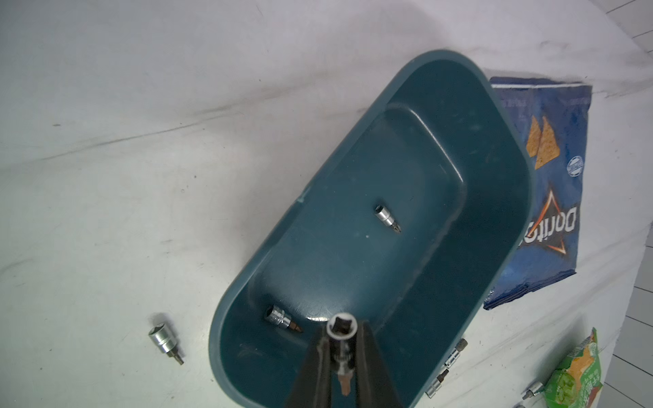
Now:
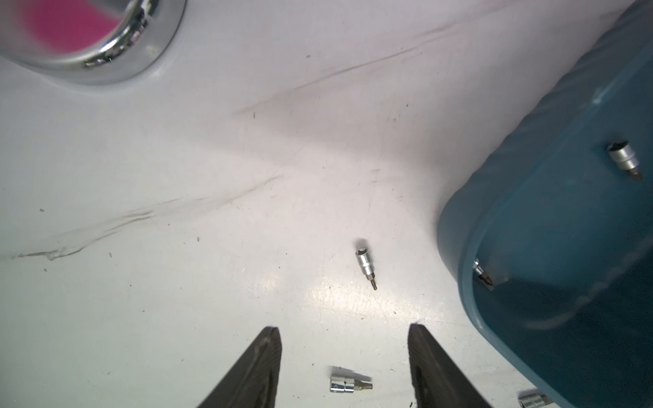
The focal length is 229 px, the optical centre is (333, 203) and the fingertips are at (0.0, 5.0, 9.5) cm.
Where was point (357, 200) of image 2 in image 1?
[147, 274]
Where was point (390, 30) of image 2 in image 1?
[165, 105]
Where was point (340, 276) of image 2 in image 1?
[136, 359]
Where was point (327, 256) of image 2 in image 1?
[114, 340]
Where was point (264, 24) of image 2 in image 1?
out of view
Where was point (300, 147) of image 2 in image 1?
[57, 225]
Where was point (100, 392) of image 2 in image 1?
out of view
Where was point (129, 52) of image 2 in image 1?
out of view
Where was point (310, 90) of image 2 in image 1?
[64, 162]
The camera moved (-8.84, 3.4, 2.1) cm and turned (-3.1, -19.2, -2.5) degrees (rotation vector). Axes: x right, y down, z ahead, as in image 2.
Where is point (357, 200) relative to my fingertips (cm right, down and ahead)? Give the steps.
In image 1: (147, 274)
Lens distortion: small
Without the rotation = (147, 274) rotated by (3.1, 19.2, 2.5) degrees = (250, 244)
Parallax in x = 250 - 357 = -107 px
Pixels from centre = 250 - 333 = -83 px
Depth = (focal length * move right - pixels from centre * move ahead) / parallax = (229 * (-8.84) - (-83) * 2.1) / (-107) = (-2024.36 - (-174.3)) / (-107) = -1850.06 / (-107) = 17.3 cm
Right of the camera = (x - centre x) * depth / focal length = (357 - 333) * 17.3 / 229 = 1.8 cm
Down from the camera = (y - centre y) * depth / focal length = (200 - 203) * 17.3 / 229 = -0.2 cm
Offset = (right, down, depth) - fingertips = (1.8, -0.2, 17.3) - (0.0, 5.0, 9.5) = (1.8, -5.2, 7.8) cm
Between the fingers? no
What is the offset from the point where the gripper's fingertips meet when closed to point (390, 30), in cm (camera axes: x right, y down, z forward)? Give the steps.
In image 1: (165, 105)
Lens distortion: small
Without the rotation = (165, 105) rotated by (3.1, 19.2, 2.5) degrees = (264, 102)
Parallax in x = 264 - 390 = -126 px
Pixels from centre = 264 - 333 = -69 px
Depth = (focal length * move right - pixels from centre * move ahead) / parallax = (229 * (-8.84) - (-69) * 2.1) / (-126) = (-2024.36 - (-144.9)) / (-126) = -1879.46 / (-126) = 14.9 cm
Right of the camera ~ 3.7 cm
Down from the camera ~ -10.6 cm
Offset = (right, down, depth) - fingertips = (3.7, -10.6, 14.9) - (0.0, 5.0, 9.5) = (3.7, -15.6, 5.4) cm
Between the fingers? no
